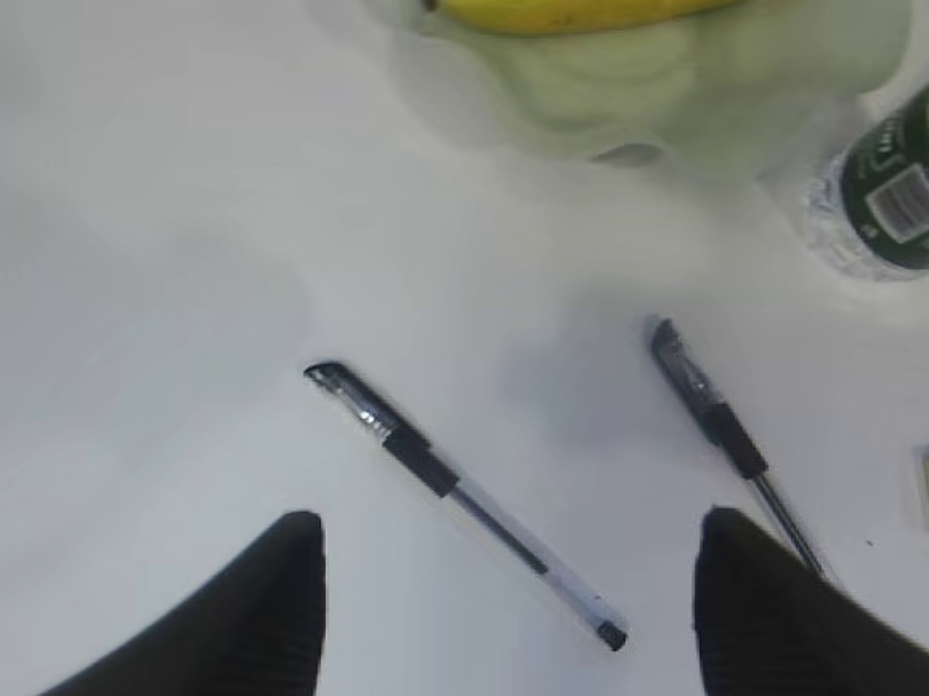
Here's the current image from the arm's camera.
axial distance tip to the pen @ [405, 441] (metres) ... 0.16
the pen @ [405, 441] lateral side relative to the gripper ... left
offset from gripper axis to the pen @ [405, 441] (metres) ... left 0.04; down 0.06
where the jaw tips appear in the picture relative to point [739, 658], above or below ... above
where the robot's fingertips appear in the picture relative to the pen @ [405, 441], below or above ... below
